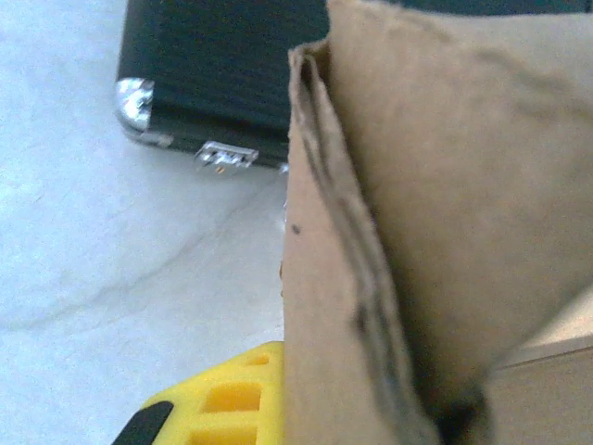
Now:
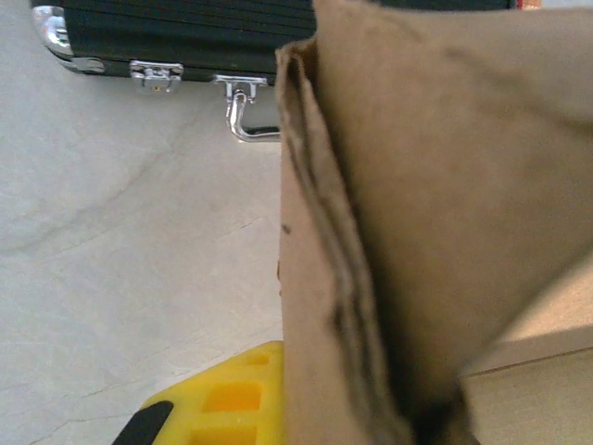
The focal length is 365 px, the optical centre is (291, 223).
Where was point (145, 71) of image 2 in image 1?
[216, 155]
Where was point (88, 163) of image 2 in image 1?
[125, 237]
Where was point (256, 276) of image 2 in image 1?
hidden
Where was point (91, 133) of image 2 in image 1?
[135, 205]
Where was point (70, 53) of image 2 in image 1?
[144, 127]
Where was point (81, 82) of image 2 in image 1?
[137, 151]
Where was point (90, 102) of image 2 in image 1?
[141, 172]
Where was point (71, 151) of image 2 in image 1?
[110, 222]
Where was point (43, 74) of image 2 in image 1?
[99, 138]
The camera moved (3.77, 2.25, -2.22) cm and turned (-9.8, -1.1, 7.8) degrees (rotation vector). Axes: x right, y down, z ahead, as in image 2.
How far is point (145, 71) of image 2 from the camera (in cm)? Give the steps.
In image 1: (216, 155)
Lens distortion: small
Corrected for the turn = (216, 155) rotated by (9.8, 1.1, -7.8) degrees = (207, 99)
Parallax in x = 207 - 145 = 62 px
Pixels from centre = 207 - 291 = -84 px
Depth = (focal length · move right - pixels from centre · move ahead) / parallax = (365 · 3.77 - (-84) · (-2.22)) / 62 = (1376.05 - 186.48) / 62 = 1189.57 / 62 = 19.2 cm
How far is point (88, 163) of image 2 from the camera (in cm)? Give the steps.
In image 1: (125, 237)
Lens distortion: small
Corrected for the turn = (125, 237) rotated by (9.8, 1.1, -7.8) degrees = (132, 197)
Parallax in x = 132 - 88 = 44 px
Pixels from centre = 132 - 291 = -159 px
Depth = (focal length · move right - pixels from centre · move ahead) / parallax = (365 · 3.77 - (-159) · (-2.22)) / 44 = (1376.05 - 352.98) / 44 = 1023.07 / 44 = 23.3 cm
